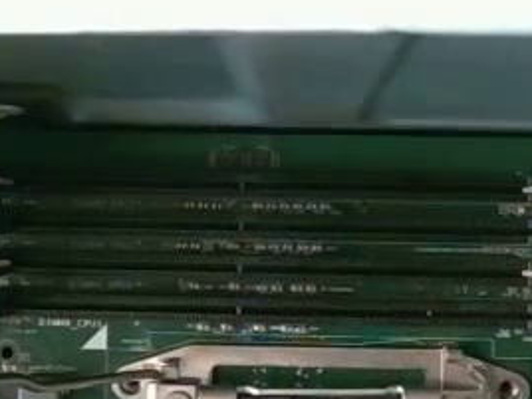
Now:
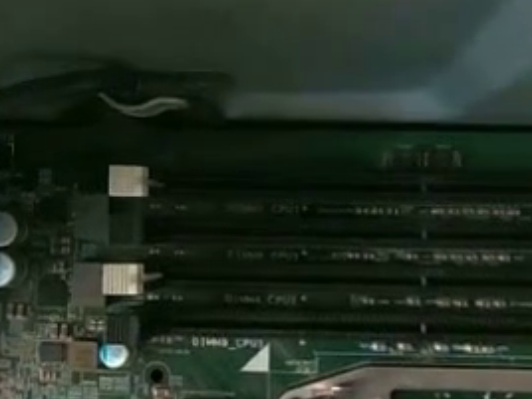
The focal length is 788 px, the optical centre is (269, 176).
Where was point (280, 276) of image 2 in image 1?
[117, 264]
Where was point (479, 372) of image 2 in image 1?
[292, 349]
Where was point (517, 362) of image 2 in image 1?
[326, 340]
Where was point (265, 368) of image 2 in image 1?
[103, 346]
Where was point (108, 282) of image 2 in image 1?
out of view
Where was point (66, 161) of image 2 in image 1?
out of view
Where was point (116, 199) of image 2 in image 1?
out of view
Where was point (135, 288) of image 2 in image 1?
out of view
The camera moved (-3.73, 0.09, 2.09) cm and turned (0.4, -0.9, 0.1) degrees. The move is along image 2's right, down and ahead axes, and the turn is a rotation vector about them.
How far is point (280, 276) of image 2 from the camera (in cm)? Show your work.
Match in image 1: (117, 264)
Lens distortion: small
Corrected for the turn = (117, 264) rotated by (-0.4, 0.9, -0.1) degrees = (130, 270)
Parallax in x = 130 - 280 = -150 px
Pixels from centre = 130 - 269 = -139 px
Depth = (focal length × move right - pixels from centre × move ahead) / parallax = (788 × (-3.73) - (-139) × 2.09) / (-150) = (-2939.24 - (-290.51)) / (-150) = -2648.73 / (-150) = 17.7 cm
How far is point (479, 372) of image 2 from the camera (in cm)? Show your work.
Match in image 1: (292, 349)
Lens distortion: small
Corrected for the turn = (292, 349) rotated by (-0.4, 0.9, -0.1) degrees = (305, 355)
Parallax in x = 305 - 479 = -174 px
Pixels from centre = 305 - 269 = 36 px
Depth = (focal length × move right - pixels from centre × move ahead) / parallax = (788 × (-3.73) - 36 × 2.09) / (-174) = (-2939.24 - 75.24) / (-174) = -3014.48 / (-174) = 17.3 cm
